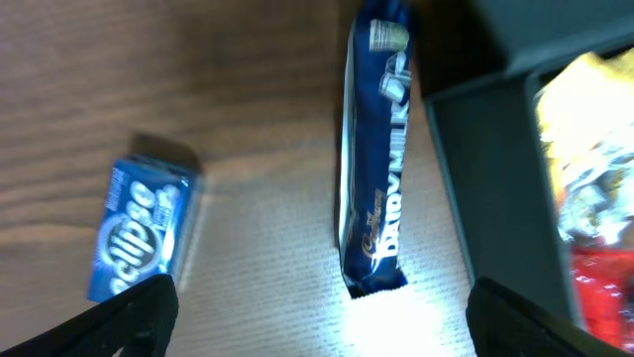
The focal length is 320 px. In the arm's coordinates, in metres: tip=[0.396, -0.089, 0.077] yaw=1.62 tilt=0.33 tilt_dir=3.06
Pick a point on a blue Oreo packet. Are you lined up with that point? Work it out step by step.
Blue Oreo packet: pixel (149, 214)
Going straight down, the gripper lands at: (310, 218)
Gap right in the image: about -0.080 m
Gap up in the image: about 0.008 m
Image right, in the arm's axes = (cos(yaw), sin(yaw)) = (cos(1.62), sin(1.62)) = (-0.049, 0.999)
Image up, in the arm's axes = (-sin(yaw), cos(yaw)) = (-0.999, -0.049)
Move = gap right * image right + gap up * image up = -0.080 * (-0.049, 0.999) + 0.008 * (-0.999, -0.049) = (-0.004, -0.080) m
Goal = tip + move = (0.396, -0.089) + (-0.004, -0.080) = (0.392, -0.169) m
Length of the move = sqrt((-0.004)^2 + (-0.080)^2) = 0.080 m
Lined up (within 0.02 m)? 0.080 >= 0.02, so no
